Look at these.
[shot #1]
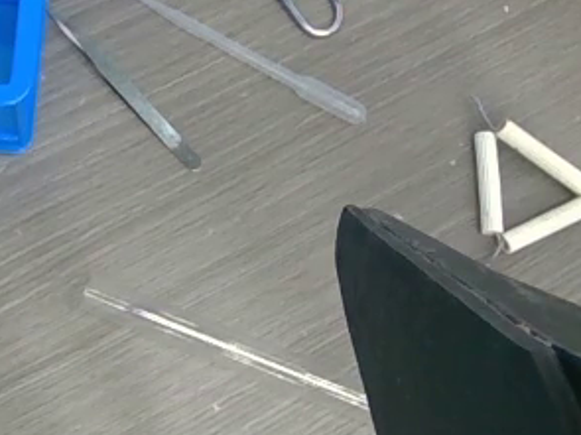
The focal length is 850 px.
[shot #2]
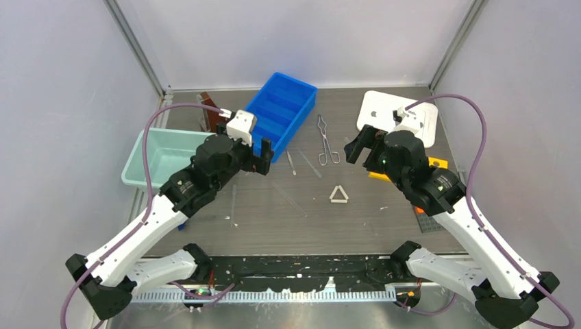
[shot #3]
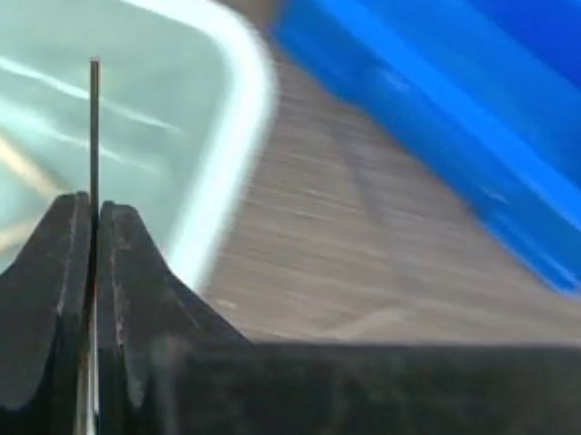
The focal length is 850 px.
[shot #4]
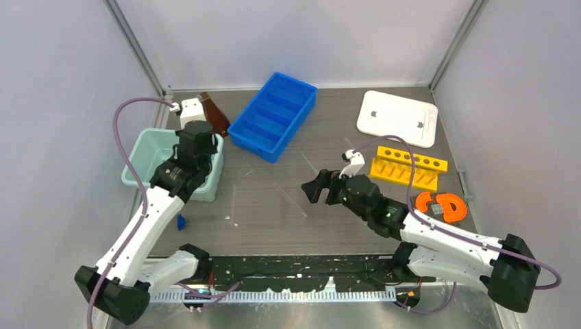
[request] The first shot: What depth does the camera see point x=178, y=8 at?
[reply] ~46.7 cm
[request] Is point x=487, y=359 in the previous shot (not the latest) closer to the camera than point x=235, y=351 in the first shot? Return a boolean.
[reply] True
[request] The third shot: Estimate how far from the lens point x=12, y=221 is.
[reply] ~39.8 cm
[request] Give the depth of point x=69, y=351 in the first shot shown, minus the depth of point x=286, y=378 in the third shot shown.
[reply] 37.3 cm
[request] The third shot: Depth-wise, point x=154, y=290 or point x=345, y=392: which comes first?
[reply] Point x=345, y=392
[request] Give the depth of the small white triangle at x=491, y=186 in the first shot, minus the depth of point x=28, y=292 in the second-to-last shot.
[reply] 38.1 cm
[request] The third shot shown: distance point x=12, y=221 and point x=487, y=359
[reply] ~38.7 cm
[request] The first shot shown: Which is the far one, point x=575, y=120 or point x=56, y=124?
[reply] Point x=575, y=120
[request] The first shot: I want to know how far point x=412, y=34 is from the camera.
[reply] ~49.7 cm
